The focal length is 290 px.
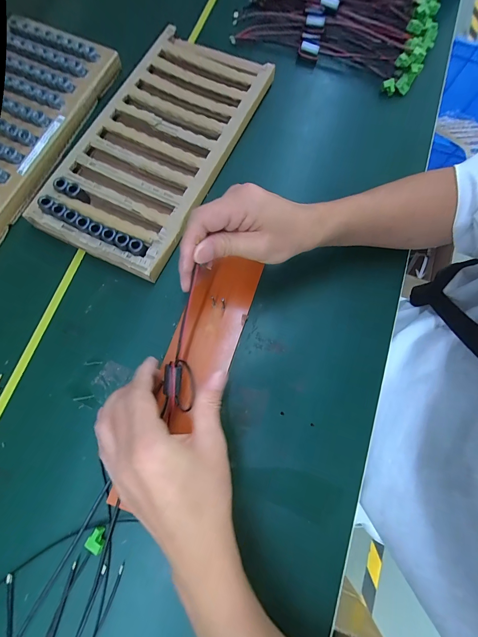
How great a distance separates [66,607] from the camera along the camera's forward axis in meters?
0.27

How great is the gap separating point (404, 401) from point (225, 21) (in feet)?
2.08

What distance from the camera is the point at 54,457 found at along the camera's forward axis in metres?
0.31

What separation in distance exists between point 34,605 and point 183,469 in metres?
0.23

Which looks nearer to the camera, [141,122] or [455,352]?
[455,352]

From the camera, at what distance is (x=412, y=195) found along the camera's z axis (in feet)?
1.01

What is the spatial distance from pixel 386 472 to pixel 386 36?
2.005 ft

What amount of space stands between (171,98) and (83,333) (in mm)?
345

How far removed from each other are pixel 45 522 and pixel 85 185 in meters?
0.38

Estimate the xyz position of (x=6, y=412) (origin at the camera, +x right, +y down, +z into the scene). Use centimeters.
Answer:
(-25.2, 10.1, 31.6)

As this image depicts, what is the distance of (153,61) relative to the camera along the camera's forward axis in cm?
42.1

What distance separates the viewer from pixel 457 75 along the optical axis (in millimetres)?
926

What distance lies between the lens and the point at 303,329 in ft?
1.18

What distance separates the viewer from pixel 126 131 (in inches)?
15.26

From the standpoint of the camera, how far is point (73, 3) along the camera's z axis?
0.56 m

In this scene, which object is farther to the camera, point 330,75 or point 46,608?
point 330,75

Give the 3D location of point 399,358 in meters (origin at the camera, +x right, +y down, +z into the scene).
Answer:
(0.212, 0.053, 0.386)

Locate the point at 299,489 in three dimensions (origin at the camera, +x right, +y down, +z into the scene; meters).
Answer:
(0.063, 0.179, 0.305)

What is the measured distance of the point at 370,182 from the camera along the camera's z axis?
1.484 feet

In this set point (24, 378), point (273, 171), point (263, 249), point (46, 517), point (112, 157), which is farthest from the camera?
point (273, 171)

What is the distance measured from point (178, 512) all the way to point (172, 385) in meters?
0.10

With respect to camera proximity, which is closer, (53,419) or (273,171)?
(53,419)

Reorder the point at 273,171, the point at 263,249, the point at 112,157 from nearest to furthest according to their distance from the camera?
the point at 263,249 < the point at 112,157 < the point at 273,171
